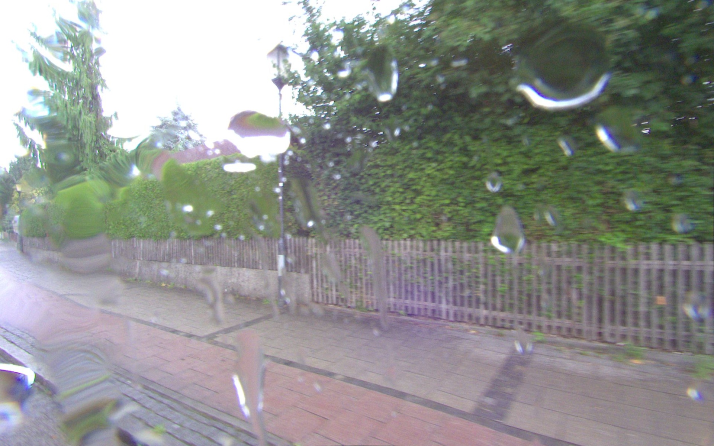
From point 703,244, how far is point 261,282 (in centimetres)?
601

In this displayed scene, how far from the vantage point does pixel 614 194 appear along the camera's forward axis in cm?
382

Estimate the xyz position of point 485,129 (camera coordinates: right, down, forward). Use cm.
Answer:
(148, -111, 423)

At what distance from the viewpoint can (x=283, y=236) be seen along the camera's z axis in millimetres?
6075

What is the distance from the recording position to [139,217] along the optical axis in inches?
369

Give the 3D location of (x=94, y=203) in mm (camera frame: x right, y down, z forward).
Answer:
(-8025, -785, 11138)

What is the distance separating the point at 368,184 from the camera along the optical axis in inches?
210

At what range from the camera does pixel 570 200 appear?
12.8ft

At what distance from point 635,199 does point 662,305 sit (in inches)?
39.6

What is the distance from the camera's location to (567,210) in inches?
155

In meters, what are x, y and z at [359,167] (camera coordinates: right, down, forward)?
(0.03, -0.88, 5.31)

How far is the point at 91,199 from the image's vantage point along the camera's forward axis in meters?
11.3

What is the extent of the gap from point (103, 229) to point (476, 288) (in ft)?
35.8

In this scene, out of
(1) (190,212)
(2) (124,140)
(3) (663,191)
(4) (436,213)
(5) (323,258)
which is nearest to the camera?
(3) (663,191)

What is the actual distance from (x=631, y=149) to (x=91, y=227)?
13.4 metres

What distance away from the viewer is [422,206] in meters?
5.00

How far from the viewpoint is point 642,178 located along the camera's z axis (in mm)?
3638

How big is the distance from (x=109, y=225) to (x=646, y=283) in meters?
12.0

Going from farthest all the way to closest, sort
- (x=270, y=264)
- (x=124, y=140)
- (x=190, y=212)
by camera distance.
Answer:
(x=124, y=140) → (x=190, y=212) → (x=270, y=264)

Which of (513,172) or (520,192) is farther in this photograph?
(513,172)

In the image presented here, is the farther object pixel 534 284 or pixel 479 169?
pixel 479 169

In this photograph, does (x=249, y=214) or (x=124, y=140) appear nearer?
(x=249, y=214)

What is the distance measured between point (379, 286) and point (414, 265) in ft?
2.08
